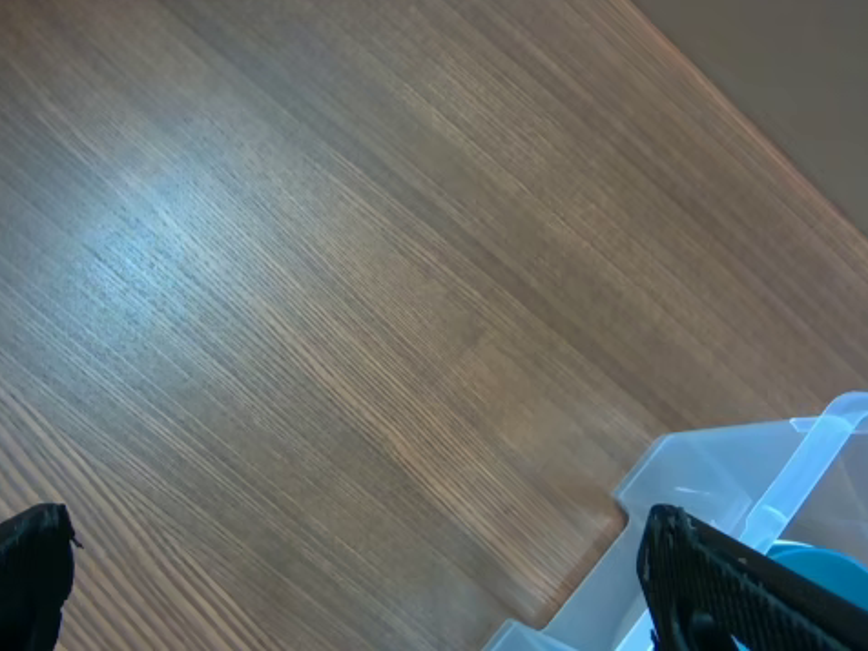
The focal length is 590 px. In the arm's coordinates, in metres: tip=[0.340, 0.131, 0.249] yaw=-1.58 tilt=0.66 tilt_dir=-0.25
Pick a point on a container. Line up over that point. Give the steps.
Container: at (790, 498)
Going straight down, the gripper lands at: (276, 460)
Offset right in the image ≈ 0.214 m
Offset up in the image ≈ -0.010 m
Image right, in the arm's axes = (cos(yaw), sin(yaw)) = (cos(-1.58), sin(-1.58)) = (-0.009, -1.000)
Image up, in the arm's axes = (-sin(yaw), cos(yaw)) = (1.000, -0.009)
Move = offset right · image right + offset up · image up = 0.214 · (-0.009, -1.000) + (-0.010) · (1.000, -0.009) = (-0.012, -0.214) m
Target = tip + move = (0.340, 0.131) + (-0.012, -0.214) = (0.328, -0.083) m
Distance to move = √((-0.012)² + (-0.214)²) = 0.214 m
Lined up already (within 0.02 m)? 0.214 ≥ 0.02, so no
